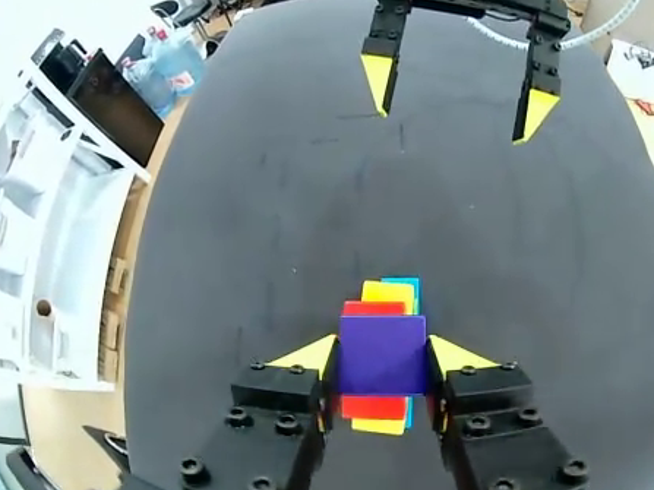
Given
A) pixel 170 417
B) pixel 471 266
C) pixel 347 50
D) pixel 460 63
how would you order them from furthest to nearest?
pixel 347 50
pixel 460 63
pixel 170 417
pixel 471 266

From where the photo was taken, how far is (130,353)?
323mm

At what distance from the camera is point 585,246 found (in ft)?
0.736

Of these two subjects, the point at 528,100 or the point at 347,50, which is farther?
the point at 347,50

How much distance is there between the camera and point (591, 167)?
0.796 feet

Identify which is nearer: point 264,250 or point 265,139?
point 264,250

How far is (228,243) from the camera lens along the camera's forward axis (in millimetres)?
329

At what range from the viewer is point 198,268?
331 millimetres

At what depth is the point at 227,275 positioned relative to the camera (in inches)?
12.48

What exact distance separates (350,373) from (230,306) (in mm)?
229

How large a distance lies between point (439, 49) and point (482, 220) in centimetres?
26.8

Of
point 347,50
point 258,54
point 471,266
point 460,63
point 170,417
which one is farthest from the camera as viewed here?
point 258,54

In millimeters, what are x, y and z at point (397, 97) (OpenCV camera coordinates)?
(80, -179, 336)

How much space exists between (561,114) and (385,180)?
24.4 centimetres

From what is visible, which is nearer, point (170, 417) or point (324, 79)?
point (170, 417)

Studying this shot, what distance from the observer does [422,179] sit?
294 mm

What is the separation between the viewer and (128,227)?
56.38 inches

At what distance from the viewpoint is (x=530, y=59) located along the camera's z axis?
0.137 m

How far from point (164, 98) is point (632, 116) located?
2.144 meters

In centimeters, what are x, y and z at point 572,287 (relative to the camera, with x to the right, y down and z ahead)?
(22.6, 4.5, 21.9)

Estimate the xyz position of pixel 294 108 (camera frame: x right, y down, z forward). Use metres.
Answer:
(-0.046, -0.173, 0.370)

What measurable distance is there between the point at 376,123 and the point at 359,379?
0.975ft

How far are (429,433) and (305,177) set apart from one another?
28.2 cm
